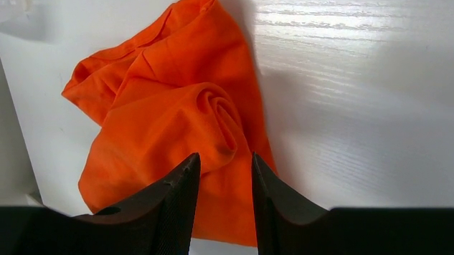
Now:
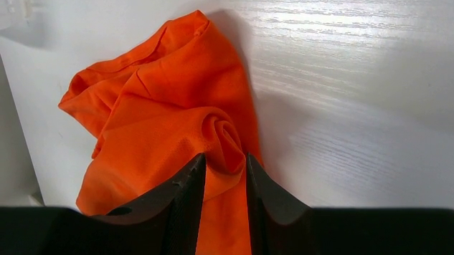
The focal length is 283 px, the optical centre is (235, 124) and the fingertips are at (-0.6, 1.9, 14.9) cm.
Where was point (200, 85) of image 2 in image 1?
[205, 62]
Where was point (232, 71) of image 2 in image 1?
[236, 47]
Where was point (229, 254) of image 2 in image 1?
[236, 230]
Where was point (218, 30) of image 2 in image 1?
[223, 7]
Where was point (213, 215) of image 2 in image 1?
[214, 190]
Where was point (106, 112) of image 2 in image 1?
[111, 98]
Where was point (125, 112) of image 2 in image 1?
[130, 94]
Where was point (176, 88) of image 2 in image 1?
[182, 66]
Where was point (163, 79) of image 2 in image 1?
[169, 57]
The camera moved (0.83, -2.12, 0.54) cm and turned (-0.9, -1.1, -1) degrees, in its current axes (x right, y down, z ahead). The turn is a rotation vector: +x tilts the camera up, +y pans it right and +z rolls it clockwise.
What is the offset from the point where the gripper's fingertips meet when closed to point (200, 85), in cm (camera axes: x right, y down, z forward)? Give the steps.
Same point in image 1: (205, 62)
Lens distortion: small
Corrected for the turn = (205, 62) rotated by (0.9, 1.1, 1) degrees = (212, 57)
Parallax in y = 57 - 85 = -28 px
Pixels from centre = 57 - 124 = -67 px
Depth = (focal length * move down - pixels from centre * move ahead) / parallax = (283 * (-2.12) - (-67) * 0.54) / (-28) = (-599.96 - (-36.18)) / (-28) = -563.78 / (-28) = 20.1 cm
Right of the camera = (x - centre x) * depth / focal length = (200 - 235) * 20.1 / 283 = -2.5 cm
Down from the camera = (y - centre y) * depth / focal length = (85 - 124) * 20.1 / 283 = -2.8 cm
From the fingertips = (right, down, depth) - fingertips = (-2.5, -2.8, 20.1) - (-0.6, 1.9, 14.9) = (-1.9, -4.7, 5.2) cm
Between the fingers? no
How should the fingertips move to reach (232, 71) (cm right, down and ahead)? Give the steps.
Same point in image 1: (236, 47)
Lens distortion: small
Corrected for the turn = (236, 47) rotated by (0.9, 1.1, 1) degrees = (243, 42)
Parallax in y = 42 - 71 = -29 px
Pixels from centre = 42 - 124 = -82 px
Depth = (focal length * move down - pixels from centre * move ahead) / parallax = (283 * (-2.12) - (-82) * 0.54) / (-29) = (-599.96 - (-44.28)) / (-29) = -555.68 / (-29) = 19.2 cm
Right of the camera = (x - centre x) * depth / focal length = (232 - 235) * 19.2 / 283 = -0.2 cm
Down from the camera = (y - centre y) * depth / focal length = (71 - 124) * 19.2 / 283 = -3.6 cm
From the fingertips = (right, down, depth) - fingertips = (-0.2, -3.6, 19.2) - (-0.6, 1.9, 14.9) = (0.4, -5.5, 4.3) cm
Between the fingers? no
